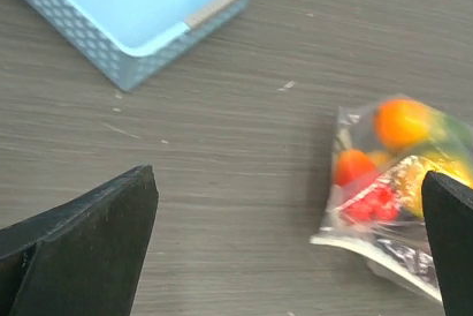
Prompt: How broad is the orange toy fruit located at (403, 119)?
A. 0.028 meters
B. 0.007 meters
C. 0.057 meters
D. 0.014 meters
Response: C. 0.057 meters

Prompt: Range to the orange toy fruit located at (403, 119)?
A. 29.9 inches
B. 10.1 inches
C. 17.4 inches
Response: C. 17.4 inches

